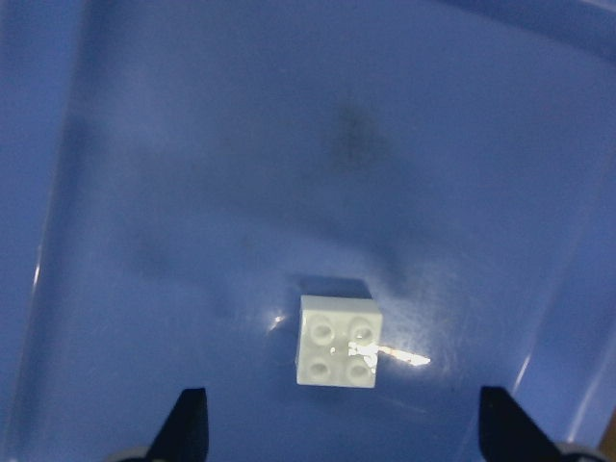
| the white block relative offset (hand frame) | 0.0 inches to the left / 0.6 inches up / 1.1 inches forward |
